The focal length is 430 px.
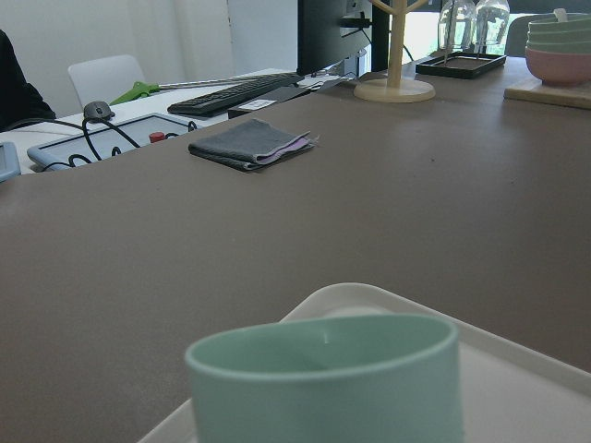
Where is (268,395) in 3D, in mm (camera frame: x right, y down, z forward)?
(-10, 59, 149)

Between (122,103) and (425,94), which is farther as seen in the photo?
(122,103)

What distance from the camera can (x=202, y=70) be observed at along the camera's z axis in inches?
85.08

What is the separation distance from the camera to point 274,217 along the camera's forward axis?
40.4cm

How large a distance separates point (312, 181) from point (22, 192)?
32.3cm

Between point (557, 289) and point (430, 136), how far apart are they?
1.096 ft

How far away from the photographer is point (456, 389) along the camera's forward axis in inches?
7.40

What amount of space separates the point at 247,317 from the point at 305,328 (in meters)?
0.094

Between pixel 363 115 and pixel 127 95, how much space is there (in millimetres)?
909

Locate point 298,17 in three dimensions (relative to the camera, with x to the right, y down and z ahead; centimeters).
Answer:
(0.5, -37.0, 77.1)

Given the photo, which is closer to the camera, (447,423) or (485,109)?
(447,423)

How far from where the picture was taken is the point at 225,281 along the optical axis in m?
0.321

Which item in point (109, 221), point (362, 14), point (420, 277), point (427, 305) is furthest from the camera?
point (362, 14)

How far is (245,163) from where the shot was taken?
0.502 meters

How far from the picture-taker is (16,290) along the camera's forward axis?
322 millimetres

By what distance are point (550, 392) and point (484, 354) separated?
3.6 cm

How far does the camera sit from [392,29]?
0.735 m

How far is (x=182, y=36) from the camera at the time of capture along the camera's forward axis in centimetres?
215.2

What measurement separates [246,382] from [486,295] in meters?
0.204

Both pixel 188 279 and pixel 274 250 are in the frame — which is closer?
pixel 188 279

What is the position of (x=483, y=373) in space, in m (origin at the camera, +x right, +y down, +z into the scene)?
(0.101, 0.081, 0.232)

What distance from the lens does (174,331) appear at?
0.906ft

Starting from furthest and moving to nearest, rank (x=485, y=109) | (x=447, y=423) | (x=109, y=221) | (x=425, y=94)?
(x=425, y=94), (x=485, y=109), (x=109, y=221), (x=447, y=423)
